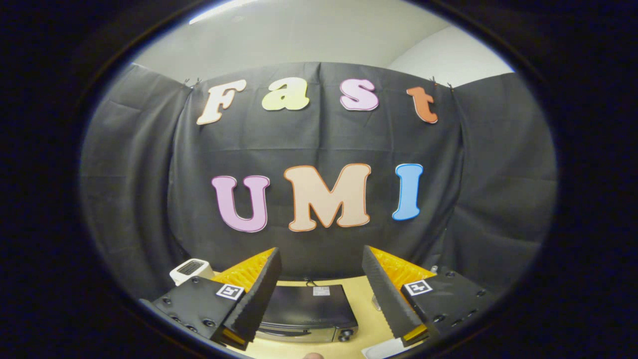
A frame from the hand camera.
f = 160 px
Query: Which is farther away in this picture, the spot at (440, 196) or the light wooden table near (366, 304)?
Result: spot at (440, 196)
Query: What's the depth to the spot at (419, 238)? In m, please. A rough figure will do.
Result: 0.71
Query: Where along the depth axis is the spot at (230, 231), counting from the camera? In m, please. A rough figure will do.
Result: 0.66
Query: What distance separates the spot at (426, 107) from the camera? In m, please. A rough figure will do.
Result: 0.70
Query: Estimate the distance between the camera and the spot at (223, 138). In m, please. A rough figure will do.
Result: 0.66
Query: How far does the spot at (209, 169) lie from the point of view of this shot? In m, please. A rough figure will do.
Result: 0.66
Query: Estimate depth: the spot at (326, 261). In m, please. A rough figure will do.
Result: 0.69
